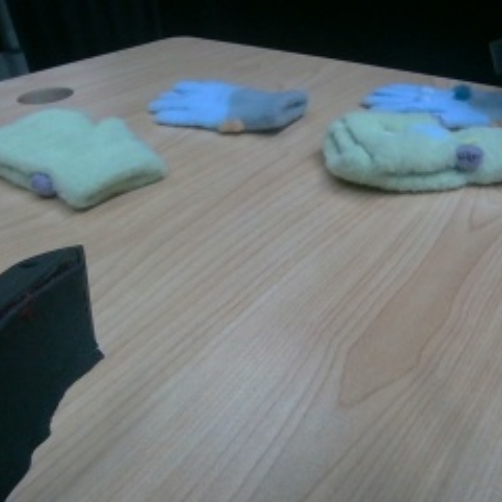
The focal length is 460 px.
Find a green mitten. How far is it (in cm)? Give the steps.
Pixel: (72, 157)
Opposite edges: (9, 181), (131, 132)
Apparent size = √((131 - 9)² + (181 - 132)²) = 131 px
True size ≈ 7.9 cm
Depth = focal length × true size / apparent size = 460 × 7.9 / 131 = 27.7 cm
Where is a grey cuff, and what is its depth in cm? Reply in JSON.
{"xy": [229, 103], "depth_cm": 35.5}
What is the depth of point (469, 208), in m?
0.244
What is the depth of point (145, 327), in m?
0.179
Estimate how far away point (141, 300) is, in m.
0.192
